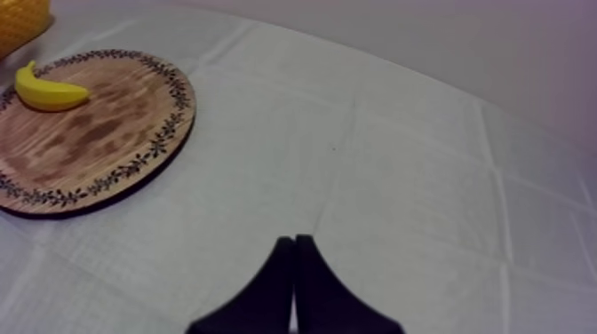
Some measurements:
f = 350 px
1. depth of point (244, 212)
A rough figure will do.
around 0.31 meters
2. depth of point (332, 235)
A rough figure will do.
around 0.32 meters
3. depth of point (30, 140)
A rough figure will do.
around 0.29 meters
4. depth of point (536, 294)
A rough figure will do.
around 0.31 meters
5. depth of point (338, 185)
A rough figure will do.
around 0.36 meters
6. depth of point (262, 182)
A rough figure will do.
around 0.34 meters
